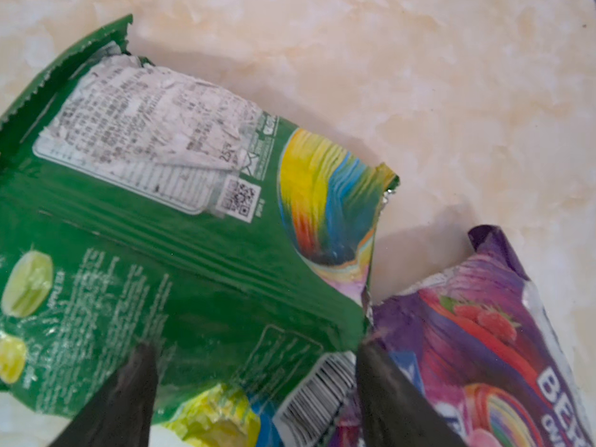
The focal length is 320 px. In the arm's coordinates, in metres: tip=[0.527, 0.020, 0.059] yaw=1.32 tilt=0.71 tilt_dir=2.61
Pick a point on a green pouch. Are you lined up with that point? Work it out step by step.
Green pouch: pixel (144, 210)
Going straight down, the gripper lands at: (256, 360)
Offset right in the image ≈ -0.035 m
Offset up in the image ≈ 0.041 m
Image right, in the arm's axes = (cos(yaw), sin(yaw)) = (cos(1.32), sin(1.32)) = (0.248, 0.969)
Image up, in the arm's axes = (-sin(yaw), cos(yaw)) = (-0.969, 0.248)
Move = offset right × image right + offset up × image up = -0.035 × (0.248, 0.969) + 0.041 × (-0.969, 0.248) = (-0.048, -0.024) m
New position = tip + move = (0.527, 0.020) + (-0.048, -0.024) = (0.479, -0.004) m
Length of the move = √((-0.048)² + (-0.024)²) = 0.054 m
Lined up (within 0.02 m)? 0.054 ≥ 0.02, so no
